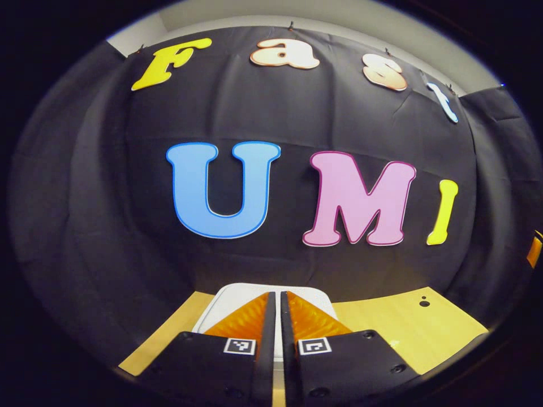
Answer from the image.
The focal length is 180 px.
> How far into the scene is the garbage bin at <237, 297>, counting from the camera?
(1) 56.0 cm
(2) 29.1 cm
2
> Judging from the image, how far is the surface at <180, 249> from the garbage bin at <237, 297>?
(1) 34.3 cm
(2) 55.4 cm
1
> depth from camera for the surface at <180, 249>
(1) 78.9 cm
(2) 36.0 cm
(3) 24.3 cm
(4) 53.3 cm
4
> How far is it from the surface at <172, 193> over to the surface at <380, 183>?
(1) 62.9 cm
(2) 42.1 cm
1
